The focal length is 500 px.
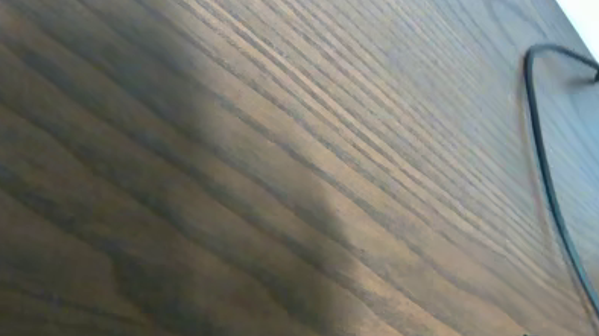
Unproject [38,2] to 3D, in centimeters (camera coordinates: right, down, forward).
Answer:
(-6.0, -3.8, 11.3)

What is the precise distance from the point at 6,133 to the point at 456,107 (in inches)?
7.97

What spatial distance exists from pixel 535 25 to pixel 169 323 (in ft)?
1.154

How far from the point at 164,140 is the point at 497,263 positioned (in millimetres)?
178

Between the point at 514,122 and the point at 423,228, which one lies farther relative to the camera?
the point at 514,122

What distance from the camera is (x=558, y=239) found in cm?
29.8

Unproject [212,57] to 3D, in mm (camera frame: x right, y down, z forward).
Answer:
(-26, -32, 145)

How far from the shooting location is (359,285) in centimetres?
16.3

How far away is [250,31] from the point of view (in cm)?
15.9

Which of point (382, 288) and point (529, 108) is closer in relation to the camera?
point (382, 288)

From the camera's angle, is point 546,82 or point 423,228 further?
point 546,82

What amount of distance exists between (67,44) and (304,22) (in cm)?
8.8

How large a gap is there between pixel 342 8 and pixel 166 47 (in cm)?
8.9

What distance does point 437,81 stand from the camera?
23.9 cm

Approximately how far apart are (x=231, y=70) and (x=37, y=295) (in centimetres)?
8.3

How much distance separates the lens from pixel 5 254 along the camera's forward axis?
9.4 cm

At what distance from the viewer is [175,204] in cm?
12.4

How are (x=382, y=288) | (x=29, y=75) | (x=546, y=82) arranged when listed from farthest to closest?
1. (x=546, y=82)
2. (x=382, y=288)
3. (x=29, y=75)

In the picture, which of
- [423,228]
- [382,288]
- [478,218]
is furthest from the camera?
[478,218]

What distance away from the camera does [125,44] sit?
0.126m

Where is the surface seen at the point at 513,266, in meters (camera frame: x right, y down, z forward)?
(0.107, 0.050, 0.246)

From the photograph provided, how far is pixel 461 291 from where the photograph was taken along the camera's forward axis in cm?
20.7

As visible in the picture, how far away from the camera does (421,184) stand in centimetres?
20.7
